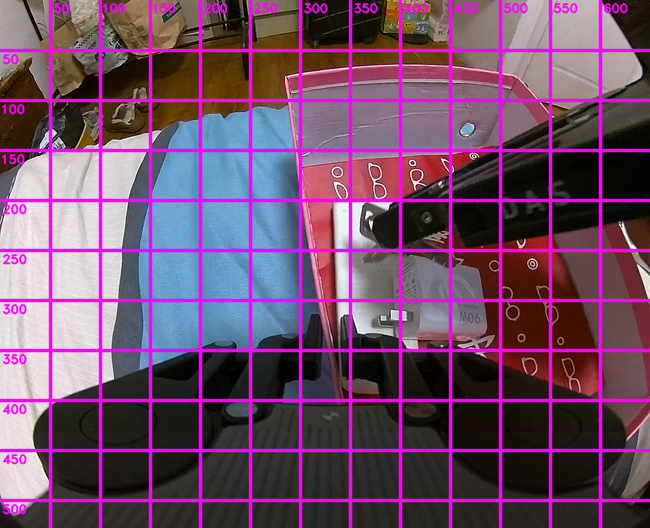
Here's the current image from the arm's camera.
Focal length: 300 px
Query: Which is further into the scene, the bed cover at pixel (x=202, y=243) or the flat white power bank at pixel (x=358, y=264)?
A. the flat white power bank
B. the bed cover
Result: B
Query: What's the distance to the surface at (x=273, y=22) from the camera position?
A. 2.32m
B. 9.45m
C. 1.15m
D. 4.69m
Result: C
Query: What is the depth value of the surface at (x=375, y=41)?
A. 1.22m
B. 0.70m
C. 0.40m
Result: A
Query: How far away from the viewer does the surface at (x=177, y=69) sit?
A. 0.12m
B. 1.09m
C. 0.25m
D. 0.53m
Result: B
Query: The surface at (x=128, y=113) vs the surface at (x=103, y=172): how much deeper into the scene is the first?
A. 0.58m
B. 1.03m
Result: A
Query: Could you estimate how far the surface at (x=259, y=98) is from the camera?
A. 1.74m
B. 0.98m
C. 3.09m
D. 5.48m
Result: B
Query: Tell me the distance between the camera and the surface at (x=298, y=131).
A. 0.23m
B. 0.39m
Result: A
